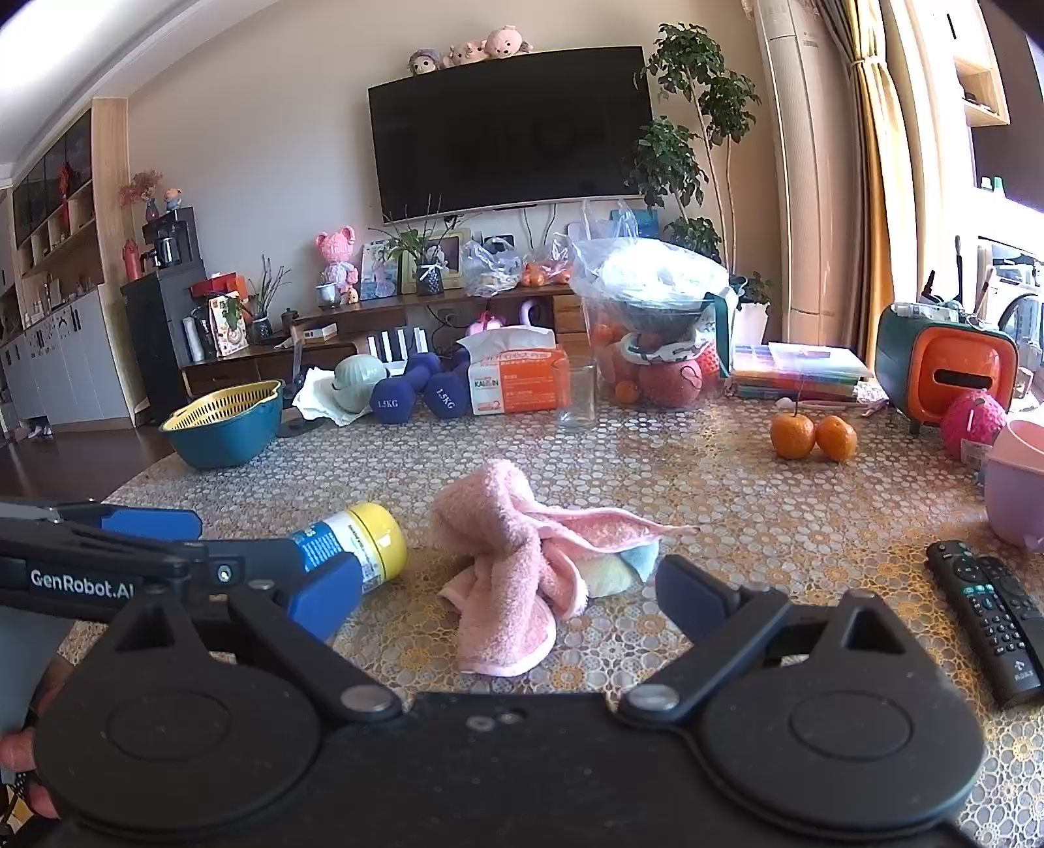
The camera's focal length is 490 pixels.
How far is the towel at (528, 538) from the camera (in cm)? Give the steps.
Real size ≈ 11.5 cm
Edge pixels: (472, 472), (585, 606)
Size in pixels = √((585 - 472)² + (606 - 472)²) = 175 px
Distance from the camera = focal length × real size / size in pixels = 490 × 11.5 / 175 = 32.2 cm
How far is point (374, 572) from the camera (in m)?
0.323
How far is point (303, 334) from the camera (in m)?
2.014
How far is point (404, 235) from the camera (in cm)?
193.9
